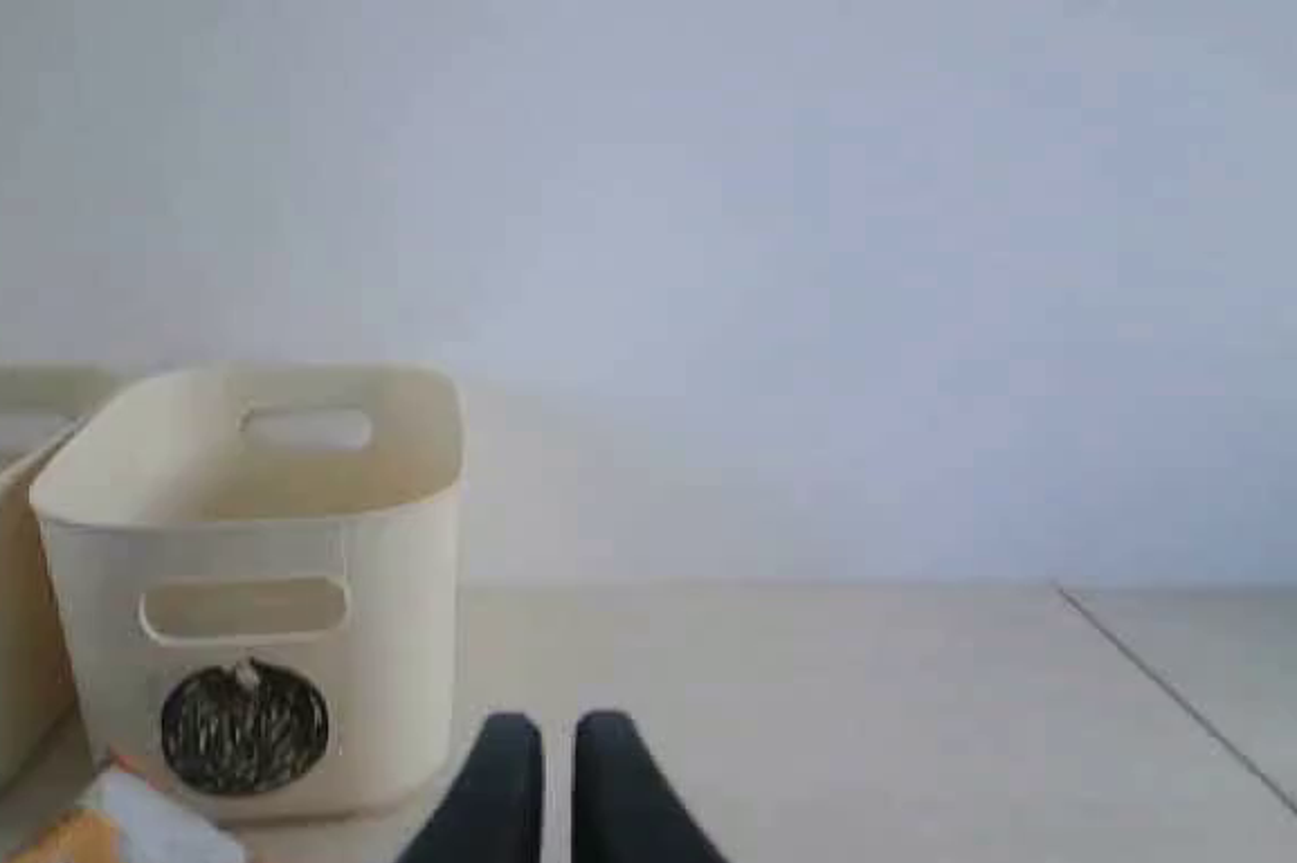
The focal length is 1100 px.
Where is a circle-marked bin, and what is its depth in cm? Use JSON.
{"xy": [250, 527], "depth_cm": 42.0}
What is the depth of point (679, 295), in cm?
63.1
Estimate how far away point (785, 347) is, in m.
0.64
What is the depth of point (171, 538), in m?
0.42
